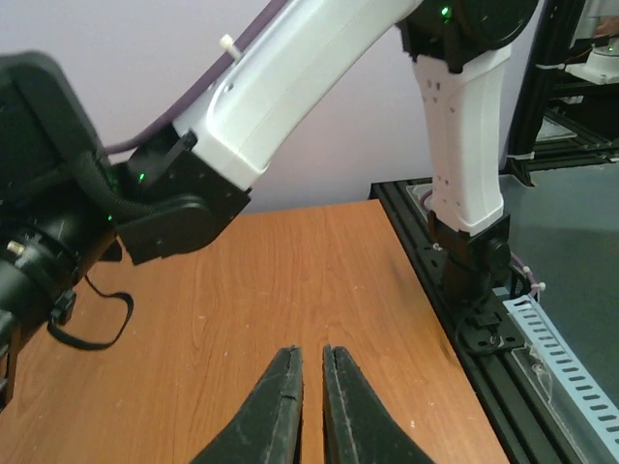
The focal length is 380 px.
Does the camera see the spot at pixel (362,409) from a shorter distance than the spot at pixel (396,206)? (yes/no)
yes
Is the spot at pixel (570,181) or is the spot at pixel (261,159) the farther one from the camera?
the spot at pixel (570,181)
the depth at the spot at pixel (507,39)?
roughly 25.7 cm
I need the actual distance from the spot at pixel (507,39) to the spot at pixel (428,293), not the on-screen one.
roughly 35.6 cm
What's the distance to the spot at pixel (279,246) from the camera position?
roughly 63.9 cm
